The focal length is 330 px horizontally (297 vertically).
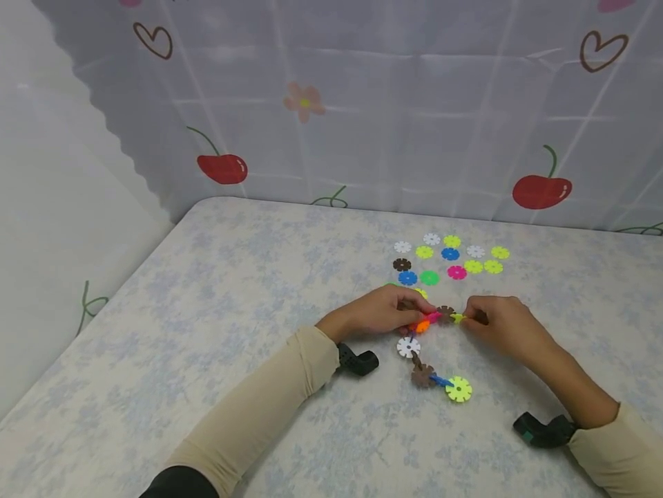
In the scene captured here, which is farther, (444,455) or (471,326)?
(471,326)

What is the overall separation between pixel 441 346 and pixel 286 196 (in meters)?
0.46

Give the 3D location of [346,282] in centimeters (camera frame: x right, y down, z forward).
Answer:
(2.6, 6.3, 56.4)

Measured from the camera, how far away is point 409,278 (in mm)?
557

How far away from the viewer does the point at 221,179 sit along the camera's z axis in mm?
725

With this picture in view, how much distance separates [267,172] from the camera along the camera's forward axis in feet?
2.26

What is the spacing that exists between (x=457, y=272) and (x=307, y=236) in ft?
0.96

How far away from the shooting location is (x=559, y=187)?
54.5cm

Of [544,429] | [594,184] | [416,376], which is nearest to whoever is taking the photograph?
[544,429]

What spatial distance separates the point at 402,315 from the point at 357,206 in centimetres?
32.3

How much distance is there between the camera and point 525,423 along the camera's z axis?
0.36 m

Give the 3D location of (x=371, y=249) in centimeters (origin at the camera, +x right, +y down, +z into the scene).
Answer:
(7.6, 0.1, 61.2)

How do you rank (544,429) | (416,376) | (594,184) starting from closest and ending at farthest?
(544,429) → (416,376) → (594,184)

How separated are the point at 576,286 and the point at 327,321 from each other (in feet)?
1.37

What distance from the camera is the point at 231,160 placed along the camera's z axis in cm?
68.4

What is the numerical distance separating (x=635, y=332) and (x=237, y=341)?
1.915 feet

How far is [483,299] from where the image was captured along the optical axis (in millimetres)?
424

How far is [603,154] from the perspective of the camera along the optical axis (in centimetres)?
48.2

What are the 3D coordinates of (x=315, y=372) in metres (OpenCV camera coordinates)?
(-0.019, 0.166, 0.402)

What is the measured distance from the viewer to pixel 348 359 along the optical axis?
0.42 metres

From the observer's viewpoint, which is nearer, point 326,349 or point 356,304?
point 326,349

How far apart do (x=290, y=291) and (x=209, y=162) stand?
349 millimetres

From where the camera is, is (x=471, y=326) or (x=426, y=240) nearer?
(x=471, y=326)
